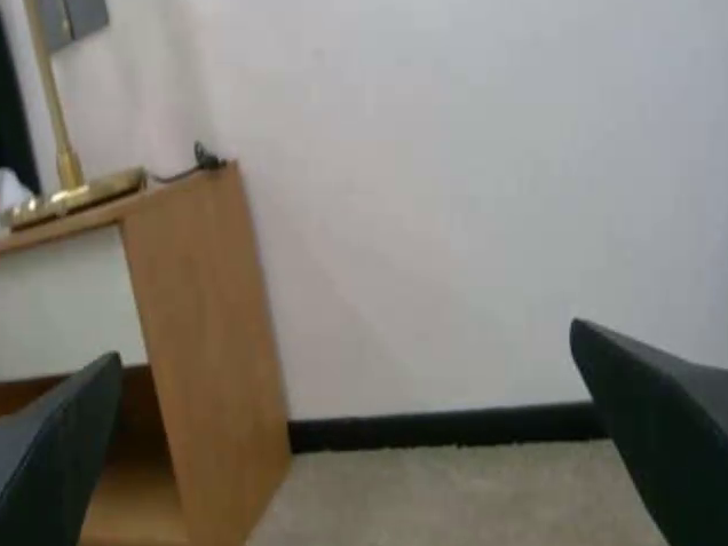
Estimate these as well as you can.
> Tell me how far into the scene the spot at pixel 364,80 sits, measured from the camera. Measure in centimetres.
90.5
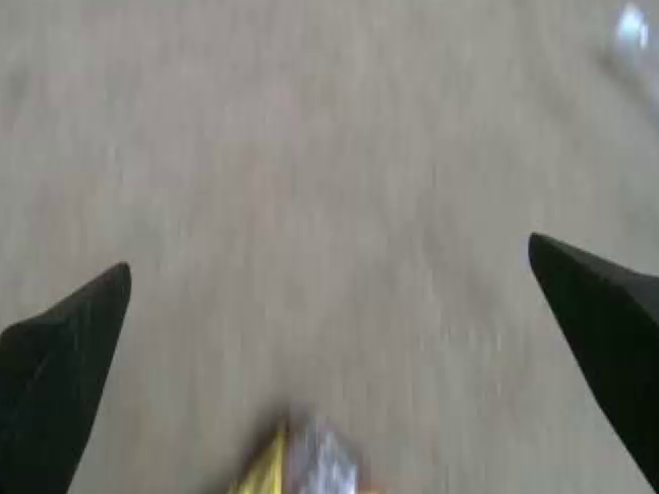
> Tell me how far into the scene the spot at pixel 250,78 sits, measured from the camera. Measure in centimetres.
28.5
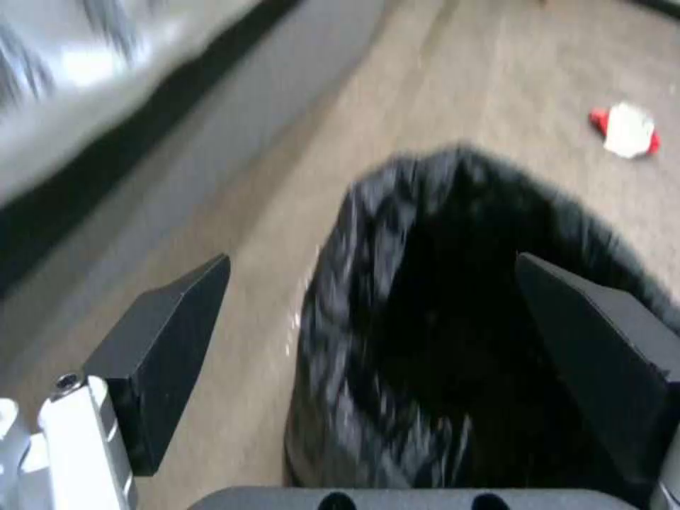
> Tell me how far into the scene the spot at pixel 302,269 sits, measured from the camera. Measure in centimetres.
54.8
